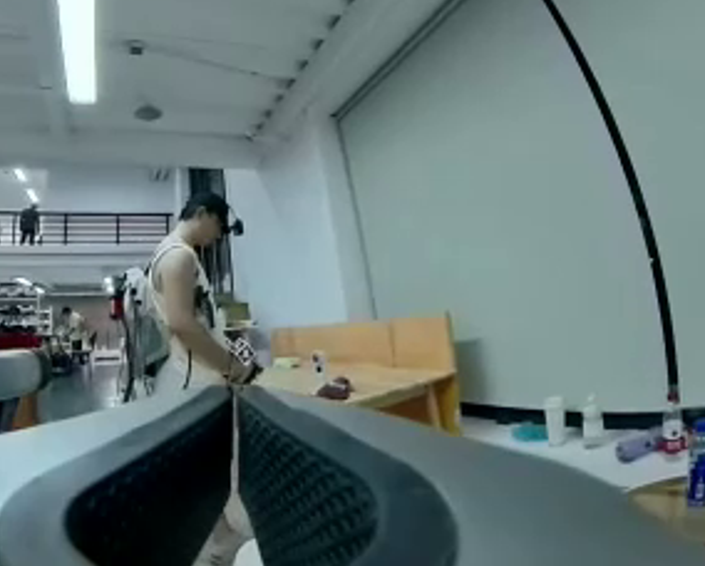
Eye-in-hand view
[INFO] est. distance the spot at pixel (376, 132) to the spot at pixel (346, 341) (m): 1.43
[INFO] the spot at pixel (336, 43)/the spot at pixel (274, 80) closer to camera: spot at pixel (336, 43)
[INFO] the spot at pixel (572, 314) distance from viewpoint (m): 1.60
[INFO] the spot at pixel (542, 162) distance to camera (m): 1.61
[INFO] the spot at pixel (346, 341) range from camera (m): 2.55
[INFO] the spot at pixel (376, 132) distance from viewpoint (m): 2.46
